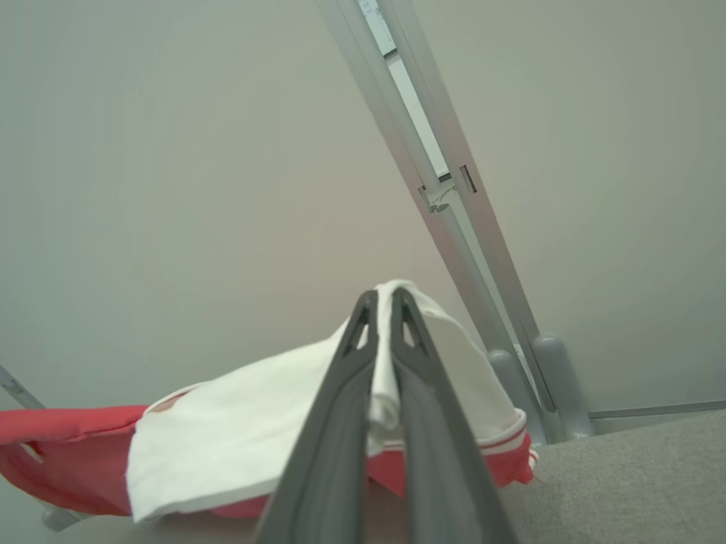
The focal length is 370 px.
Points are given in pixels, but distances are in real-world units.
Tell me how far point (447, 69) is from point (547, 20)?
103mm

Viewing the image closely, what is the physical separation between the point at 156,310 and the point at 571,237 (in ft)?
2.103

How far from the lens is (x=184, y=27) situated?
1.387ft

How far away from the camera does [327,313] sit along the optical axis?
568 millimetres

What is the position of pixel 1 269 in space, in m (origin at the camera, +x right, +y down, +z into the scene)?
(-0.657, -0.005, 0.666)

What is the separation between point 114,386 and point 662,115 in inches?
38.69

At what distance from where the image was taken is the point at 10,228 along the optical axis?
2.021 feet

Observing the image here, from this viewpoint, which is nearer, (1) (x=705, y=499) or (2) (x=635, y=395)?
(1) (x=705, y=499)

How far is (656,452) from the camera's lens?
215mm

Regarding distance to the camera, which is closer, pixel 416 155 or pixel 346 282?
pixel 416 155

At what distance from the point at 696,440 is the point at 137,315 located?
73.7 centimetres

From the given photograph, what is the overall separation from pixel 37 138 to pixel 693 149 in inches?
32.43

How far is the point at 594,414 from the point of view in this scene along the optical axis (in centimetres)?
55.1

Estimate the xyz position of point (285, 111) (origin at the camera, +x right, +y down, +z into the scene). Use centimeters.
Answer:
(-9.2, -19.1, 44.4)

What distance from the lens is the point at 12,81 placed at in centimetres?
49.2

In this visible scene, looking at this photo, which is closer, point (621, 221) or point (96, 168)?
point (621, 221)

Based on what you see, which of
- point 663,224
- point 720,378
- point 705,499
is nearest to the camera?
point 705,499

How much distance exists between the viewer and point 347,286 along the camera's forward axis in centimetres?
53.7

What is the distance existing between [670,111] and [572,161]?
9.7 centimetres

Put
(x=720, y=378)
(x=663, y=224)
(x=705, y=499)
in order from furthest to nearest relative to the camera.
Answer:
(x=720, y=378)
(x=663, y=224)
(x=705, y=499)

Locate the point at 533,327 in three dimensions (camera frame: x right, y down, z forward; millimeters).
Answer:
(237, 78, 513)

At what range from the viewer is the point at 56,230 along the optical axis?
59.9 cm

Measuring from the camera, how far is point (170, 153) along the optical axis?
19.56 inches
